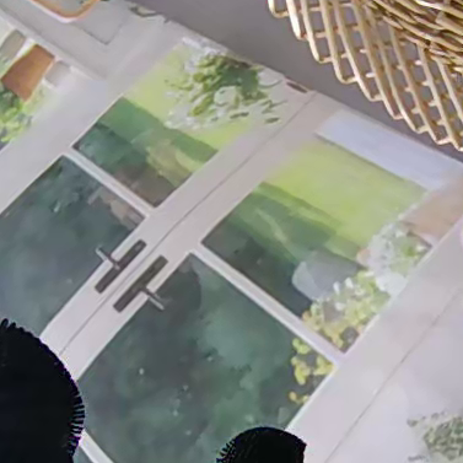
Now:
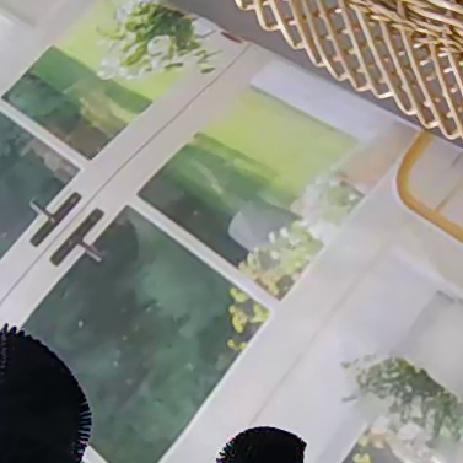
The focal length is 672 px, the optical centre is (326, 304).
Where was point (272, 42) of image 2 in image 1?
[344, 94]
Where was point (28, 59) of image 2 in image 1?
[99, 110]
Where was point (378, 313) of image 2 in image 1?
[447, 369]
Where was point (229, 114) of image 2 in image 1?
[293, 163]
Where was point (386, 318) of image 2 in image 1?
[455, 374]
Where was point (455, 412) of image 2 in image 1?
out of view
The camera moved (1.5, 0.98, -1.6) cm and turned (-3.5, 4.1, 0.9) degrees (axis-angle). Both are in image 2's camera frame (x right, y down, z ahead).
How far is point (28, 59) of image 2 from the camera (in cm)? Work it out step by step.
In image 1: (99, 110)
Lens distortion: small
Without the rotation = (99, 110) rotated by (3.5, -4.1, -0.9) degrees = (35, 63)
Parallax in x = 35 − 28 = 7 px, too small to triangulate
Depth by eye ≈ 84.5 cm
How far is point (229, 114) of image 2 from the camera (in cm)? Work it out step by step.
In image 1: (293, 163)
Lens distortion: small
Without the rotation = (293, 163) rotated by (3.5, -4.1, -0.9) degrees = (241, 119)
Parallax in x = 241 − 229 = 12 px
Pixels from centre = 241 − 326 = -85 px
Depth = (focal length × move right − pixels from centre × move ahead) ÷ parallax = (672 × 1.5 − (-85) × (-1.6)) ÷ 12 = (1008 − 136) ÷ 12 = 872 ÷ 12 = 72.7 cm
